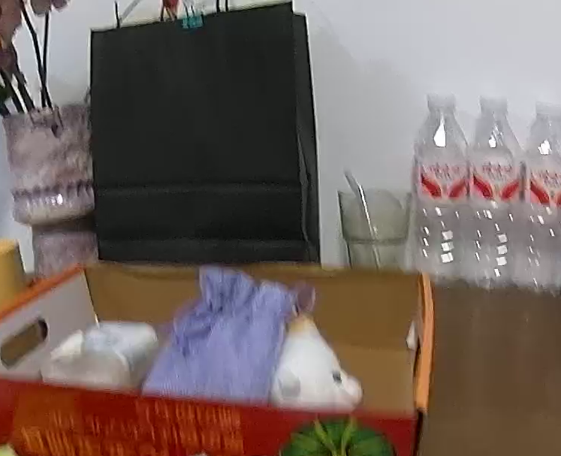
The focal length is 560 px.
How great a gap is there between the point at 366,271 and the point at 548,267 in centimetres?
29.5

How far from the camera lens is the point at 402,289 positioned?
0.460 m

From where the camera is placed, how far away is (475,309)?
568 mm

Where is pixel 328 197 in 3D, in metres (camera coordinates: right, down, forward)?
(0.060, -0.039, 0.708)

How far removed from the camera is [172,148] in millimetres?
620

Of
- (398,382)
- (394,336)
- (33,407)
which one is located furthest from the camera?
(394,336)

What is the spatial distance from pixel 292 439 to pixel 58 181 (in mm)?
517

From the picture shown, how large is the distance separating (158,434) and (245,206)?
358mm

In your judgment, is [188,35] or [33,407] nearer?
[33,407]

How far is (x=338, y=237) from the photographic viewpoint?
0.713 metres

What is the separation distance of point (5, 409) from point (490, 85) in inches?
23.77

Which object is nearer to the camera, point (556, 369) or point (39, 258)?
point (556, 369)

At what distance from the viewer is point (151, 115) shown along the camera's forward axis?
24.39 inches

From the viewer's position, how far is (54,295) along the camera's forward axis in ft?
1.578

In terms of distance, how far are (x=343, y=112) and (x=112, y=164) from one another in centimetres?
28.3

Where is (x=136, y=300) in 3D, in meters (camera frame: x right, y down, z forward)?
(-0.139, 0.067, 0.523)

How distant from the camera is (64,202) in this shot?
2.189 feet

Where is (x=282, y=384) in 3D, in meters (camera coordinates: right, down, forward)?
(0.001, 0.097, 0.338)

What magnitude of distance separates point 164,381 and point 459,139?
1.445ft

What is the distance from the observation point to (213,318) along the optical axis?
1.223 ft

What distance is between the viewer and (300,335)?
0.379m

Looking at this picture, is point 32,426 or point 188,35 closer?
point 32,426

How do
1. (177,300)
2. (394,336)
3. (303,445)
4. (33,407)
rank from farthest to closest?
(177,300) > (394,336) > (33,407) > (303,445)
